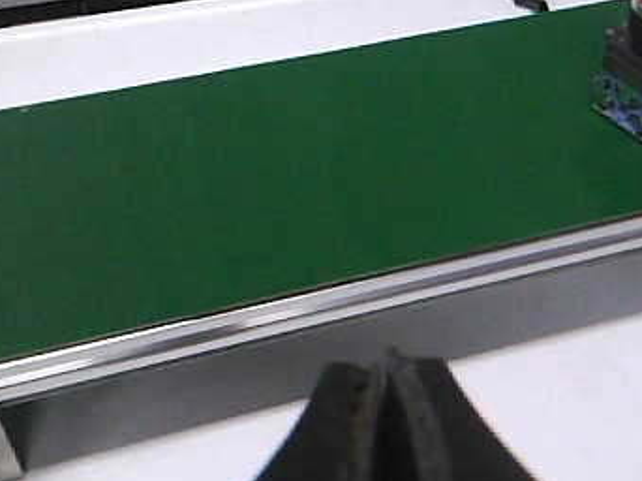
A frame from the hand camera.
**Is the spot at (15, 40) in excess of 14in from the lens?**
yes

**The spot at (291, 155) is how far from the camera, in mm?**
approx. 410mm

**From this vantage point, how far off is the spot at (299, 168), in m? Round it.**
approx. 0.40m

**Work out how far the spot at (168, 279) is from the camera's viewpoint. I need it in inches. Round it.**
approx. 14in

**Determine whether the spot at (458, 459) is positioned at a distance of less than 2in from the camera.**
no

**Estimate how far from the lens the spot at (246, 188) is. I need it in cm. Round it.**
approx. 40cm

